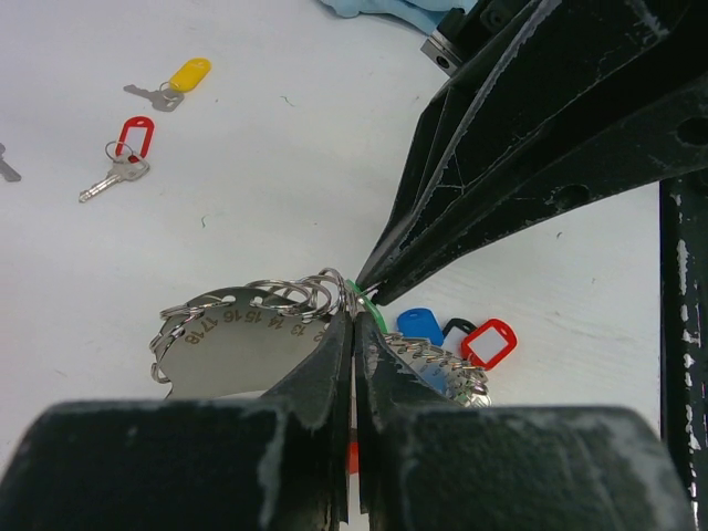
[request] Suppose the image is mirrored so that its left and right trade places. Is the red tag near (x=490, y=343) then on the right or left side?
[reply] left
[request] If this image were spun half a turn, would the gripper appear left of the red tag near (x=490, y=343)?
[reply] no
